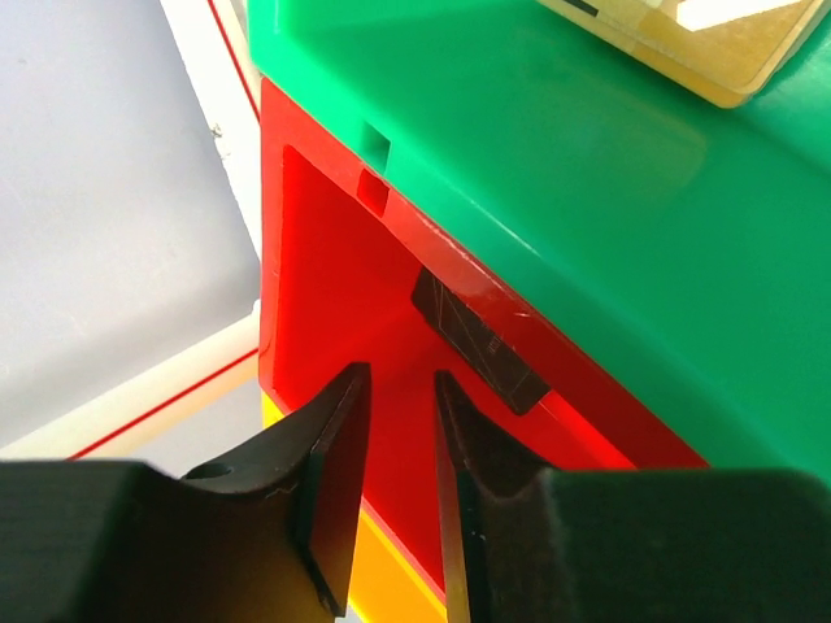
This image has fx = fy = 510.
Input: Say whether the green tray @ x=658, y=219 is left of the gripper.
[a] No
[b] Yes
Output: [a]
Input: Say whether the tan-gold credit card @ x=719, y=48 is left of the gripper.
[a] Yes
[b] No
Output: [b]
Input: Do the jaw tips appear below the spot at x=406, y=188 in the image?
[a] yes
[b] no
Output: [a]
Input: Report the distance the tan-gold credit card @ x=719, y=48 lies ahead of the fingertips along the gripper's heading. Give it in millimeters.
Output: 16 millimeters
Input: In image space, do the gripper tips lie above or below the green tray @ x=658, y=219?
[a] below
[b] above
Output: [a]
